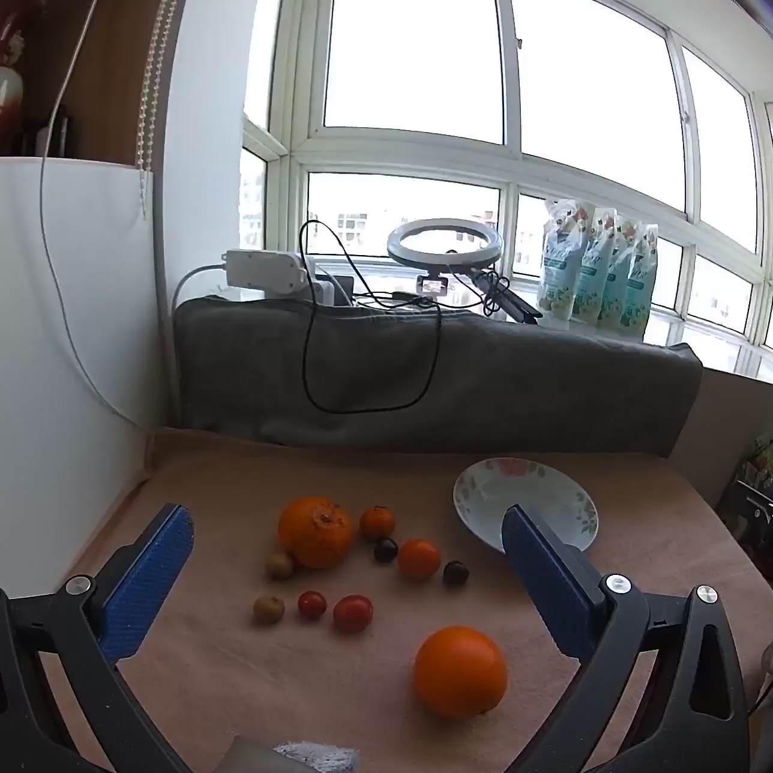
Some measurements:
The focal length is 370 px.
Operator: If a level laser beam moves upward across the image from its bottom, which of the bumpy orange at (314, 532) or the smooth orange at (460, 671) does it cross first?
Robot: the smooth orange
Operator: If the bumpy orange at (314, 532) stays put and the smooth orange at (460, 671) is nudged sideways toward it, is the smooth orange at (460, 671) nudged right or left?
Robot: left
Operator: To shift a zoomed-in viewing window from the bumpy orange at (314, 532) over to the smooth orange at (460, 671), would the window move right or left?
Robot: right
